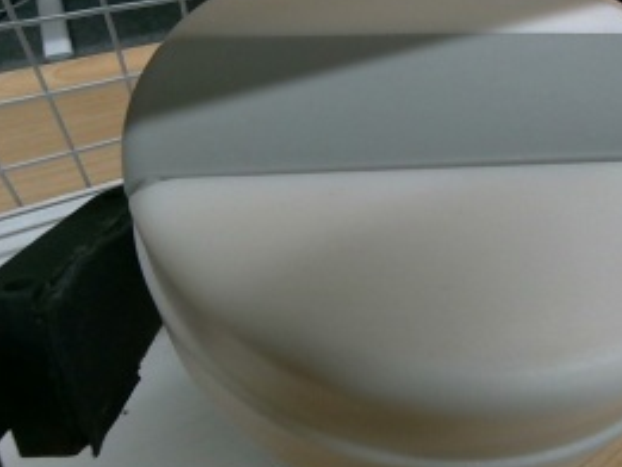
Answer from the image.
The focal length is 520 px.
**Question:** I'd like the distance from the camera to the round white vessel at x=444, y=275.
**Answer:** 2.1 in from the camera.

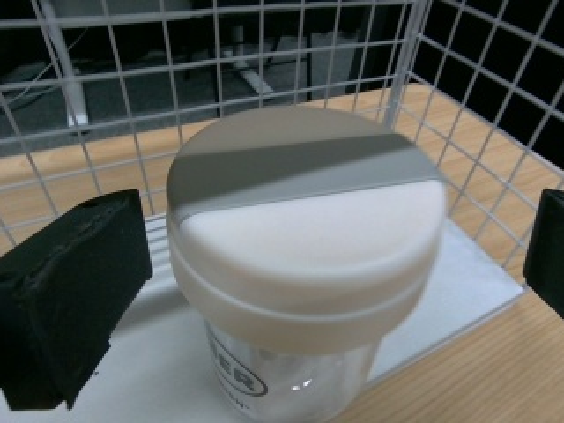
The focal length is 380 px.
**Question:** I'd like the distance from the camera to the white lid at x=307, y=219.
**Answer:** 3.6 in from the camera.

